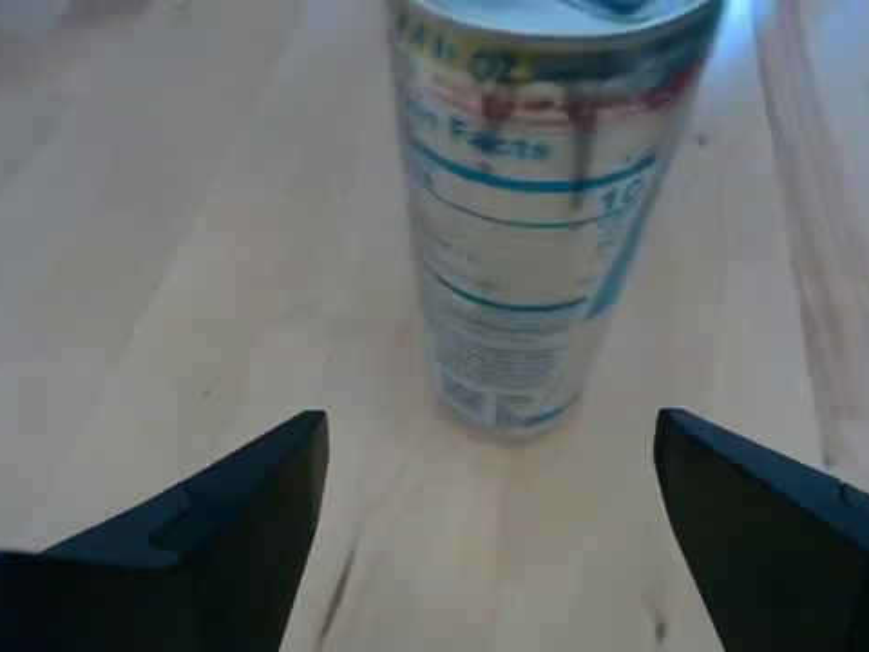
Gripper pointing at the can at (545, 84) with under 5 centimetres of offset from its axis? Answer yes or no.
No
